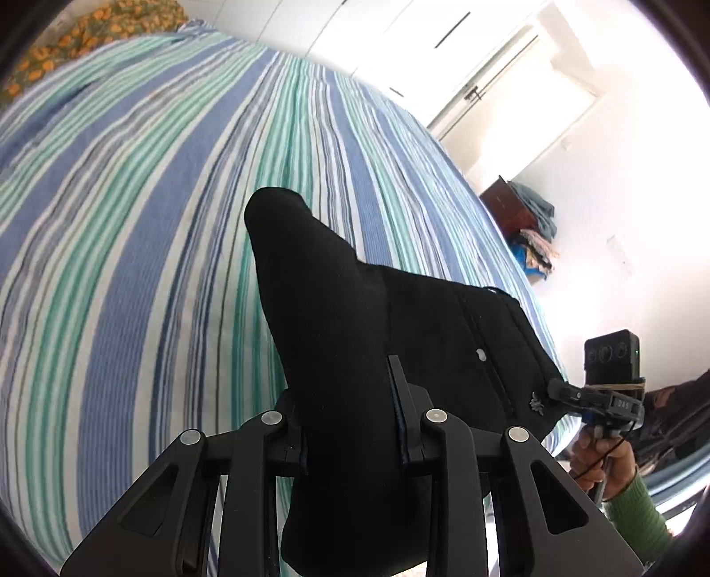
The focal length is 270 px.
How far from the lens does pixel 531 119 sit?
1.788m

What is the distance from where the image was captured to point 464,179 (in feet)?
3.629

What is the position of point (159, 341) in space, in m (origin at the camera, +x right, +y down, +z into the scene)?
(-0.176, 0.045, 0.202)

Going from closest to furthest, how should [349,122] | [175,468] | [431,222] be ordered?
[175,468], [431,222], [349,122]

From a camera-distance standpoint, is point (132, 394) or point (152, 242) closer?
point (132, 394)

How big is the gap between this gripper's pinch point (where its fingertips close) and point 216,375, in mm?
156

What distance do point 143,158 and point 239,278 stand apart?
24.7 cm

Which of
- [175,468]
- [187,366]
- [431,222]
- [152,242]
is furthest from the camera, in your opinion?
[431,222]

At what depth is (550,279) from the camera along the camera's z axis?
180.3 cm

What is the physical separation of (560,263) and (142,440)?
246.1 cm

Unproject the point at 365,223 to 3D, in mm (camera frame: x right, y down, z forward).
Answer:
(24, -122, 465)

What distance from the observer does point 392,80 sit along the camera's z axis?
1.656m

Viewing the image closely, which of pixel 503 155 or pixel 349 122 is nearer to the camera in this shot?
pixel 349 122

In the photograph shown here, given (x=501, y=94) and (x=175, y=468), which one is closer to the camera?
(x=175, y=468)

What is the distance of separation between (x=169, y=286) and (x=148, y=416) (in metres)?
0.131

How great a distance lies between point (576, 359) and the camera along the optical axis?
156.7cm

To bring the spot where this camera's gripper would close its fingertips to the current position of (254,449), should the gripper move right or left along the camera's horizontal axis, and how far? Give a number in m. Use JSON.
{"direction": "left", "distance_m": 0.027}

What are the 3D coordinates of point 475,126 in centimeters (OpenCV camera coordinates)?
(127.2, -171.6, 223.5)

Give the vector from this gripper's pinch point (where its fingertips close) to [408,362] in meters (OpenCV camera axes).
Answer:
(0.060, 0.039, 0.149)

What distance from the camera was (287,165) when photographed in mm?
432

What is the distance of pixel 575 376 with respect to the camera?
1529 mm

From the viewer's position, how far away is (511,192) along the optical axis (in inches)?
67.72

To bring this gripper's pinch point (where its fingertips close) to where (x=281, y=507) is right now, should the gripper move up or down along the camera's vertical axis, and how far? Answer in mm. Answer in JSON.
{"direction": "down", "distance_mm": 145}

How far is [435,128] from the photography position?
2.189 meters

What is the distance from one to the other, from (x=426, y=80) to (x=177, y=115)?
211.9 cm

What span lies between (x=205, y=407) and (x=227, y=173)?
322 mm

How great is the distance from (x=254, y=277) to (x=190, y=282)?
7.4 centimetres
